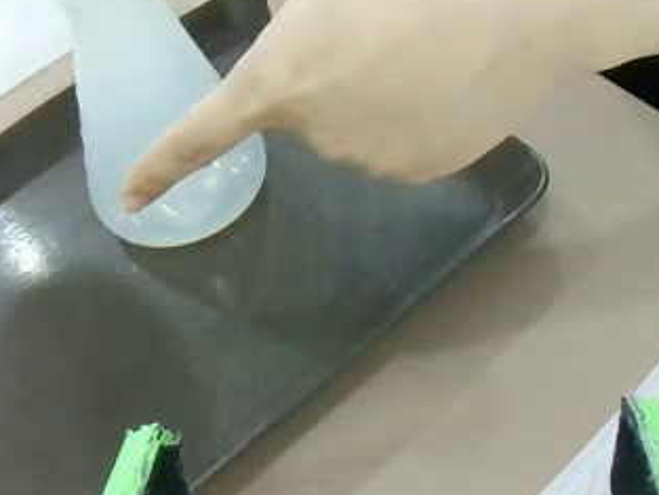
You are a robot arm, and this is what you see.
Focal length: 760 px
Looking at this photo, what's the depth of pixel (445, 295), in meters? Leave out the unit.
0.393
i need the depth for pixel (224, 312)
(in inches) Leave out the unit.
15.6
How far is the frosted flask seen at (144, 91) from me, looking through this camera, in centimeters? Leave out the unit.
35.9
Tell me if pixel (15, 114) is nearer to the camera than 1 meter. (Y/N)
Y
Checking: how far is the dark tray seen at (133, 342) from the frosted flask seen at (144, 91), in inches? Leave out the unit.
5.1
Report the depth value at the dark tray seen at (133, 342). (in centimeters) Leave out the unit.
39.2
